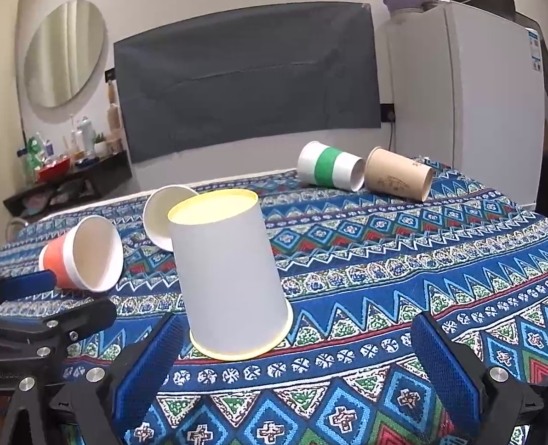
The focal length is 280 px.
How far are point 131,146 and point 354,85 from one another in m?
1.045

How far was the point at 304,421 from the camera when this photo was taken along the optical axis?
0.381 feet

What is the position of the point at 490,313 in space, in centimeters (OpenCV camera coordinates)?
(15.7, 6.5, 15.4)

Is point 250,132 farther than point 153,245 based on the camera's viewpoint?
Yes

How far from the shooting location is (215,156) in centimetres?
120.7

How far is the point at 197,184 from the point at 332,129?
2.605 feet

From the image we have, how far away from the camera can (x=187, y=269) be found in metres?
0.149

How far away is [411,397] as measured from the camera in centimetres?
11.5

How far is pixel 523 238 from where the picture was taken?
0.230 metres

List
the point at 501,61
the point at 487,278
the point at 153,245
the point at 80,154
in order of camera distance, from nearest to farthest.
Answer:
1. the point at 487,278
2. the point at 153,245
3. the point at 501,61
4. the point at 80,154

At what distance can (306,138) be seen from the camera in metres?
1.186

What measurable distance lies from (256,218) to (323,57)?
1152mm

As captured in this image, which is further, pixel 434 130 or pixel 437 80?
pixel 434 130

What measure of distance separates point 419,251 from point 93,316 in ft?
0.883

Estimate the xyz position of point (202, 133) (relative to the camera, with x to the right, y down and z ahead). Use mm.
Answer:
(-311, -386, 1157)

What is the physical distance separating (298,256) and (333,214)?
106 millimetres

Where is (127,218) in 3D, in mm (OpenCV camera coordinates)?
(-254, -10, 443)

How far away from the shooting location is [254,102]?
1110 mm

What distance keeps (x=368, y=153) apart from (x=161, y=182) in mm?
966

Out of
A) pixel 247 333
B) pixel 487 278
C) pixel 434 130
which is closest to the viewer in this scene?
pixel 247 333

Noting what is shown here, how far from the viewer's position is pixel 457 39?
0.572 metres

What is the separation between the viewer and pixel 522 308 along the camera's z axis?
0.146m

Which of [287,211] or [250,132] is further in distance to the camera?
[250,132]
